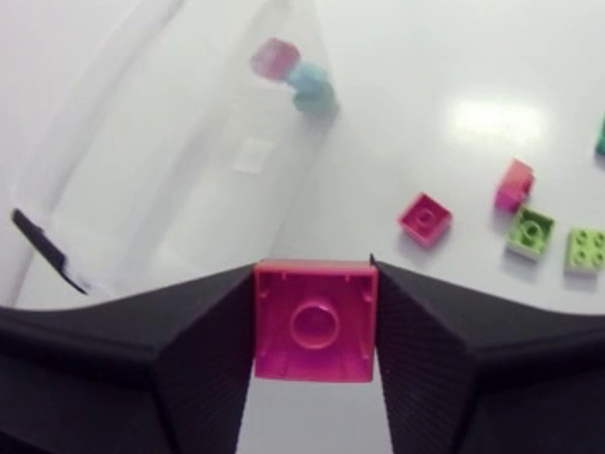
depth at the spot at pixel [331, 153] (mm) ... 369
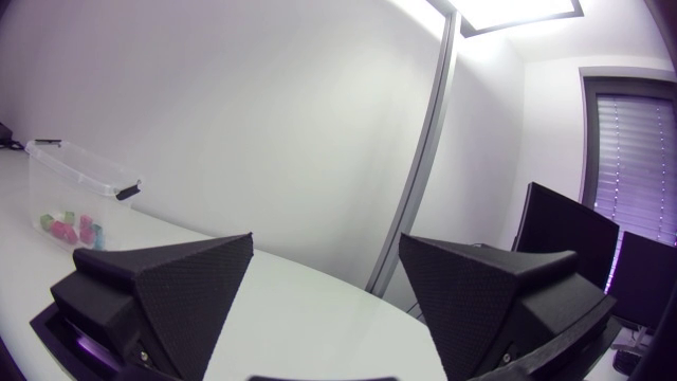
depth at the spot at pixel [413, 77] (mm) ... 976
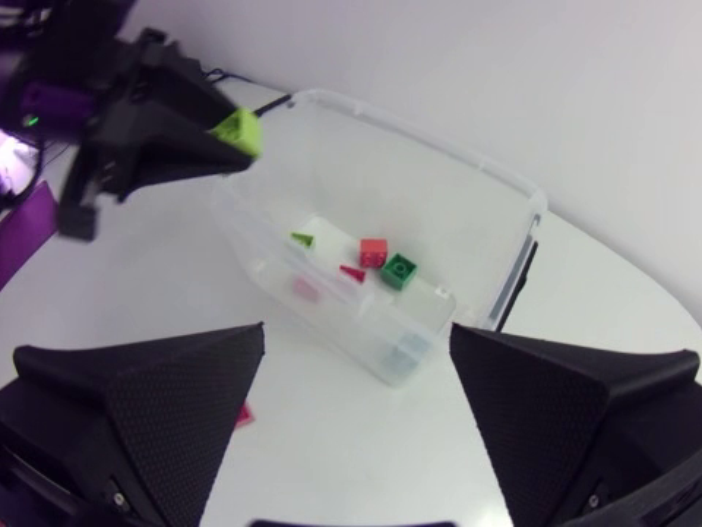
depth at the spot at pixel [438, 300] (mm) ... 389
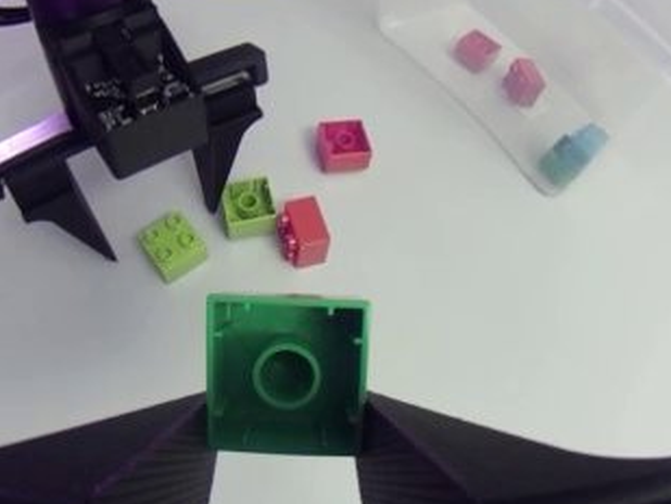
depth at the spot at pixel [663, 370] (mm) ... 314
